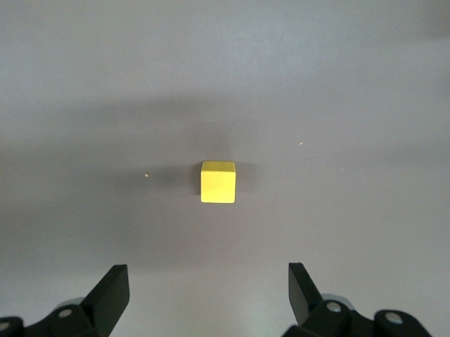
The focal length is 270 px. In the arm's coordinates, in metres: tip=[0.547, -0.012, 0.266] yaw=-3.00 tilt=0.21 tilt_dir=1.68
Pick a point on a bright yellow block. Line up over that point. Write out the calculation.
Bright yellow block: at (218, 173)
Going straight down, the gripper lands at: (218, 152)
Error right in the image ≈ 0.000 m
Error up in the image ≈ -0.018 m
Image right, in the arm's axes = (cos(yaw), sin(yaw)) = (cos(-3.00), sin(-3.00)) = (-0.990, -0.141)
Image up, in the arm's axes = (-sin(yaw), cos(yaw)) = (0.141, -0.990)
Move = error right · image right + error up · image up = 0.000 · (-0.990, -0.141) + (-0.018) · (0.141, -0.990) = (-0.003, 0.018) m
New position = tip + move = (0.547, -0.012) + (-0.003, 0.018) = (0.544, 0.006) m
Length of the move = √((-0.003)² + 0.018²) = 0.018 m
Lined up already (within 0.02 m)? 0.018 < 0.02, so yes
